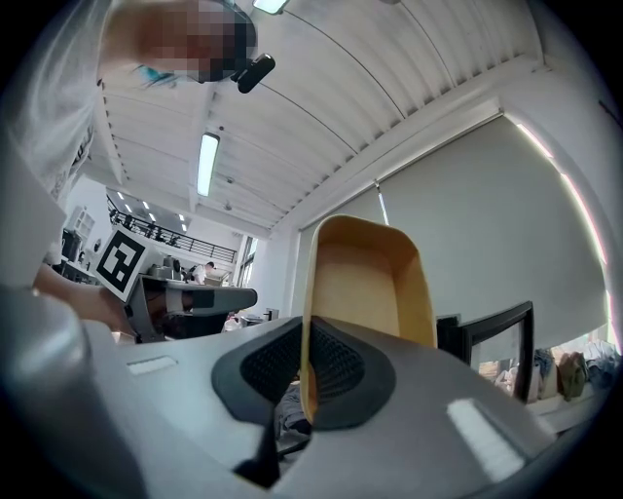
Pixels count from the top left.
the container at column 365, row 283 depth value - 6.2 in
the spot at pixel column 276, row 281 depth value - 114.7 in
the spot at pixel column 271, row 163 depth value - 80.0 in
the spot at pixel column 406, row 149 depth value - 54.5 in
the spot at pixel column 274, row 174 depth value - 88.3 in
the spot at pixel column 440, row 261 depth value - 40.4 in
